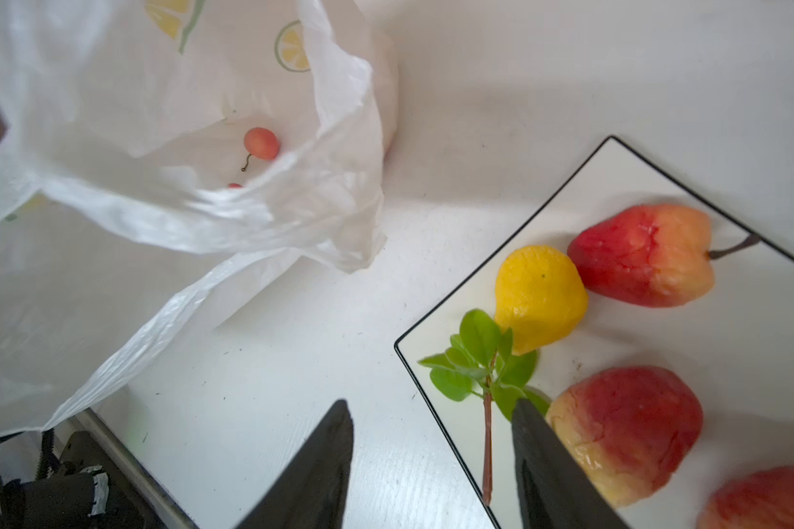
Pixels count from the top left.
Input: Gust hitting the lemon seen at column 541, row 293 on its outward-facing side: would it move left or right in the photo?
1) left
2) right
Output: 1
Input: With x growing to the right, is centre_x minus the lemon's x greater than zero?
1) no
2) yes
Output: 1
